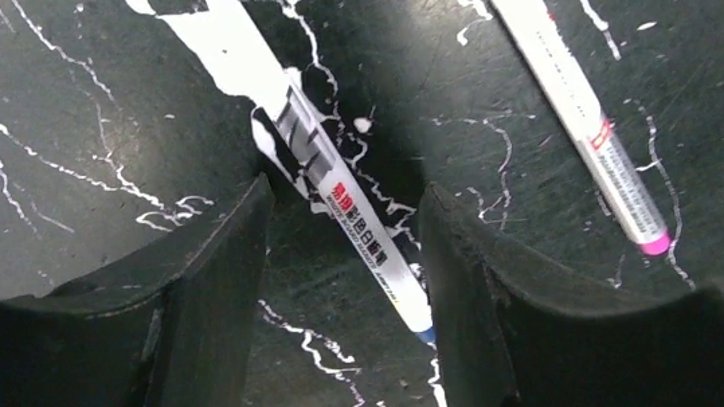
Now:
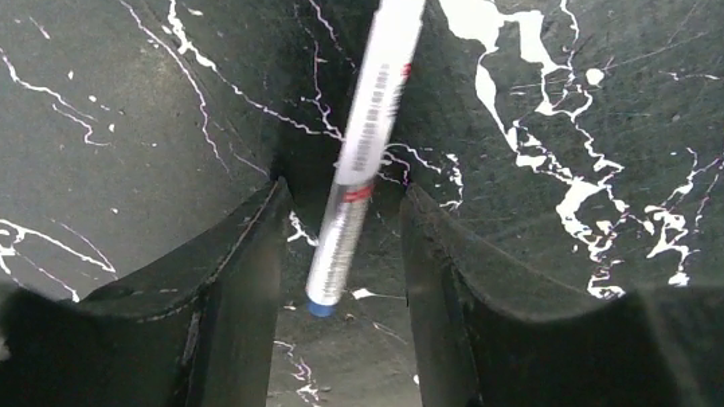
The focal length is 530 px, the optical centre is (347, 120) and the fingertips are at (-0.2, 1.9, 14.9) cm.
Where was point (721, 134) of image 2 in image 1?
[496, 174]
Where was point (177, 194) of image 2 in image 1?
out of view
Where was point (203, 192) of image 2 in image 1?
[14, 253]
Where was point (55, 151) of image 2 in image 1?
out of view
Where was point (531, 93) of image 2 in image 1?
[307, 143]
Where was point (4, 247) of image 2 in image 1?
out of view
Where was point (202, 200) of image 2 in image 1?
[14, 261]
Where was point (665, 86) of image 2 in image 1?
[430, 131]
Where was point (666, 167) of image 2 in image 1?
[455, 207]
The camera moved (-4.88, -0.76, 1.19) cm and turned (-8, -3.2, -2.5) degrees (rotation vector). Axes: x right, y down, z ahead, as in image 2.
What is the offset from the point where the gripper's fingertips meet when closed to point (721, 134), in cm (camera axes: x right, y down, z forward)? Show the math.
In image 1: (496, 174)
Lens distortion: small
Corrected for the turn = (496, 174) rotated by (8, 3.2, 2.5) degrees = (527, 107)
Shift in x = 527 - 721 = -194 px
Pixels from centre = 527 - 347 = 180 px
Depth = (focal length * move right - pixels from centre * move ahead) / shift = (530 * (-4.88) - 180 * 1.19) / (-194) = (-2586.4 - 214.2) / (-194) = -2800.6 / (-194) = 14.4 cm
Right of the camera = (x - centre x) * depth / focal length = (721 - 347) * 14.4 / 530 = 10.2 cm
Down from the camera = (y - centre y) * depth / focal length = (134 - 120) * 14.4 / 530 = 0.4 cm
From the fingertips = (right, down, depth) - fingertips = (10.2, 0.4, 14.4) - (-0.2, 1.9, 14.9) = (10.4, -1.5, -0.5) cm
If I closed now, would that point be between the fingertips? no
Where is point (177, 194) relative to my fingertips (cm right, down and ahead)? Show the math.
In image 1: out of view, so can't triangulate
Depth by eye: about 14.9 cm
Right of the camera = (x - centre x) * depth / focal length = (177 - 347) * 14.9 / 530 = -4.8 cm
Down from the camera = (y - centre y) * depth / focal length = (194 - 120) * 14.9 / 530 = 2.1 cm
From the fingertips = (right, down, depth) - fingertips = (-4.8, 2.1, 14.9) - (-0.2, 1.9, 14.9) = (-4.6, 0.2, 0.0) cm
If I closed now, would that point be between the fingertips? maybe
